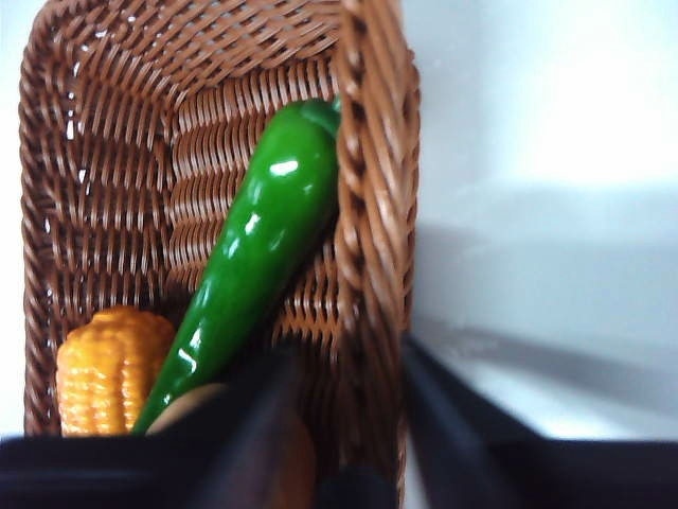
Q: Measuring horizontal pixel position from the image's left edge, is the green cucumber at (260, 244) farther from that edge than the corn at (111, 366)?
A: yes
Q: From the camera's viewpoint, would 'go left of the corn at (111, 366)' be a good hint for finding the green cucumber at (260, 244)?
A: no
Q: Suppose the gripper picks items starting from the bottom of the frame and working up. Which of the corn at (111, 366) or the green cucumber at (260, 244) does it pick first?
A: the corn
